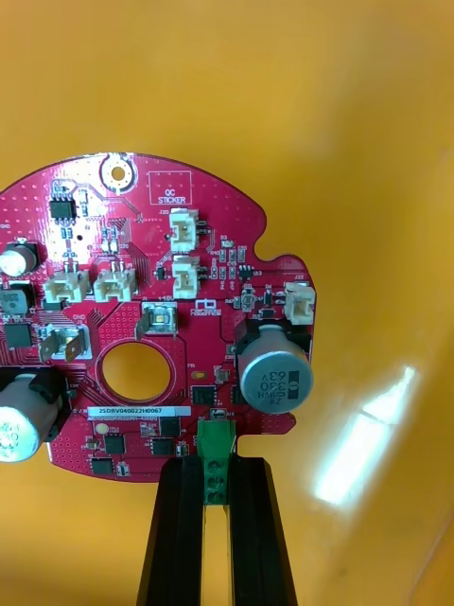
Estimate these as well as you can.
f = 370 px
Which one is farther, camera-wise: point (68, 241) or point (65, 557)?
point (65, 557)
How far from the camera would you say point (189, 238) is?
~3.6 inches
Estimate the camera's range to point (425, 165).
~5.4 inches
If you stretched a string from point (189, 238) straight to point (425, 165), how long would it be?
~4.0 inches
How far off is point (318, 67) from whoever took this picture?
~5.1 inches
How much distance lies between point (68, 241) and point (381, 228), point to point?
~4.4 inches
How far back from the lens is point (381, 228)?
~5.5 inches
point (119, 537) further than 3 inches from cam
yes
